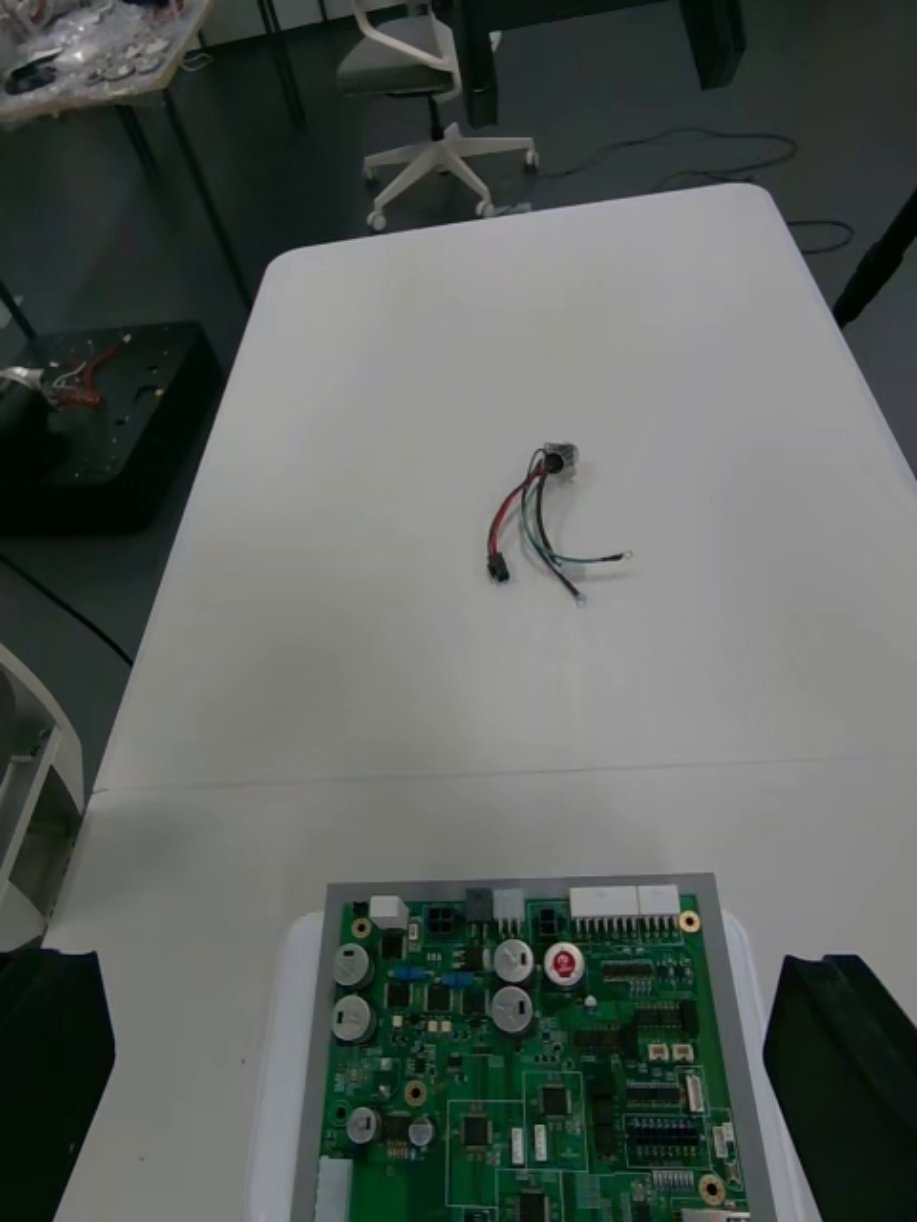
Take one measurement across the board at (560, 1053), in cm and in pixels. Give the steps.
Actual span ≈ 17.0 cm
Edge pixels: (331, 1053), (721, 1053)
Apparent span = 721 − 331 = 390 px
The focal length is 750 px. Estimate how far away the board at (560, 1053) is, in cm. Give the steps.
Depth = focal length × actual span / apparent span = 750 × 17.0 / 390 = 32.7 cm
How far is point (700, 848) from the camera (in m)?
0.507
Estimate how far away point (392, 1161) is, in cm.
31.0
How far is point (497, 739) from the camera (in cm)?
58.3
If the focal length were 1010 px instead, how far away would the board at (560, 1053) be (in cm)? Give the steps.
Depth = focal length × actual span / apparent span = 1010 × 17.0 / 390 = 44.0 cm
